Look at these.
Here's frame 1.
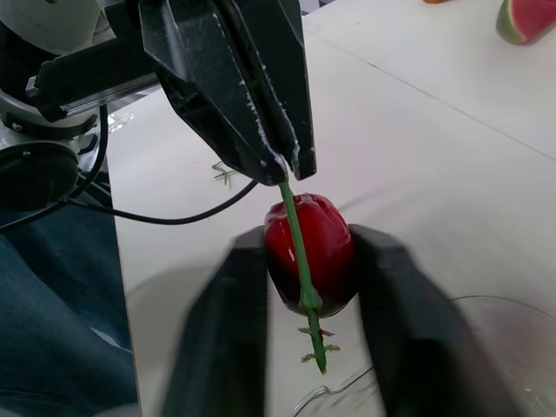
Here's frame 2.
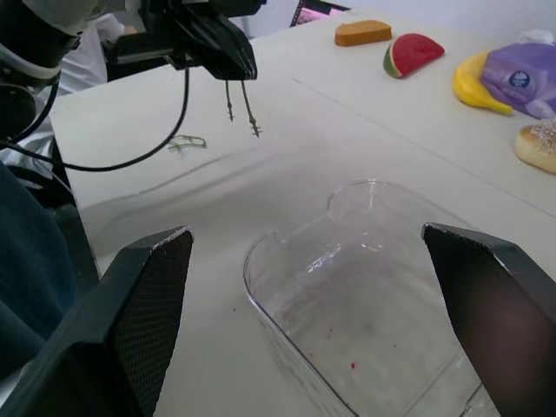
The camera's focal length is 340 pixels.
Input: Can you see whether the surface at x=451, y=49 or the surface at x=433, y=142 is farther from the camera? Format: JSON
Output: {"answer": "surface at x=451, y=49"}
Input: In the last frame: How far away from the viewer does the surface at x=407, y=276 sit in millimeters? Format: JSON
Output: {"answer_mm": 285}
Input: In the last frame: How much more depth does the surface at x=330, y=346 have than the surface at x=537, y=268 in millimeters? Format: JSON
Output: {"answer_mm": 184}
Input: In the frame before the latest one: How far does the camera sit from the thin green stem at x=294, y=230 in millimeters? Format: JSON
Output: {"answer_mm": 76}
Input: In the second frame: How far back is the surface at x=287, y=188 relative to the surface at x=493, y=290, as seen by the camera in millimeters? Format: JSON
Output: {"answer_mm": 316}
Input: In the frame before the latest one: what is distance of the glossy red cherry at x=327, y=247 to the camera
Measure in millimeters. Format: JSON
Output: {"answer_mm": 78}
